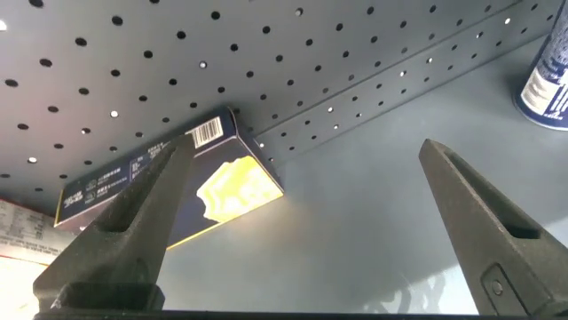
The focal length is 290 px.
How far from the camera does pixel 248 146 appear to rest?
0.214 meters

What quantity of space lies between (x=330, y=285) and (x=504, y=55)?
28.0 centimetres

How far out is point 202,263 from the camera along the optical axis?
27.3cm

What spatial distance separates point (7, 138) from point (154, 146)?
0.286 ft

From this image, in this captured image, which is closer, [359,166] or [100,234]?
[100,234]

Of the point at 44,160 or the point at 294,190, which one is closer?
the point at 44,160

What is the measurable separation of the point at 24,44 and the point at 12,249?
14.9cm

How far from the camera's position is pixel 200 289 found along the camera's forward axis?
262 mm

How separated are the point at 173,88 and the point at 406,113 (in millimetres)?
217

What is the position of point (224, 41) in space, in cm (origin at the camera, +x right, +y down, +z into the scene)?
(-3.8, -7.7, 18.3)

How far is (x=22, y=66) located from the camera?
0.155 metres

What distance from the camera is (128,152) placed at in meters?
0.225

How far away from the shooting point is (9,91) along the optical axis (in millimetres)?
162

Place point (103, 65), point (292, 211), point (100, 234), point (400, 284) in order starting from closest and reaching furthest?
point (100, 234), point (103, 65), point (400, 284), point (292, 211)

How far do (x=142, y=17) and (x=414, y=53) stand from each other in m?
0.208

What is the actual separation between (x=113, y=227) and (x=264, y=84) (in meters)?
0.161

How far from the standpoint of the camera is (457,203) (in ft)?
0.325

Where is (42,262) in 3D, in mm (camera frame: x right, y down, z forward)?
(-189, 77, 222)

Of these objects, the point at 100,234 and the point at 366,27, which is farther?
the point at 366,27

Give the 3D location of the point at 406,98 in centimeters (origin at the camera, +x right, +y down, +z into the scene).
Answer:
(12.1, -6.4, 28.7)

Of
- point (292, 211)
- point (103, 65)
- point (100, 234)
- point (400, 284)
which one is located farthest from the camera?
point (292, 211)

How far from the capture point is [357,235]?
0.806 feet

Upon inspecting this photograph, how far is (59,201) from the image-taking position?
22.0 cm
